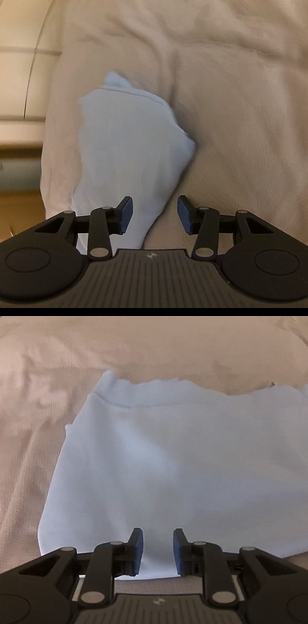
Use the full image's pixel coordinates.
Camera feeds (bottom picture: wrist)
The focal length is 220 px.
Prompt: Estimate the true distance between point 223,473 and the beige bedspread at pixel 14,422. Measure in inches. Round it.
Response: around 11 in

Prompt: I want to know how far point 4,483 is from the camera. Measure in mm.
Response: around 215 mm

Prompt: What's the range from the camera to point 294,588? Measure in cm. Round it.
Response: around 5 cm

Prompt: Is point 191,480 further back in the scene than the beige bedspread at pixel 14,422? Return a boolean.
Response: false

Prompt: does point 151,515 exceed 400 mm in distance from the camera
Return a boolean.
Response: false

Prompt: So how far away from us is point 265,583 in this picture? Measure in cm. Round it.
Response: around 6 cm

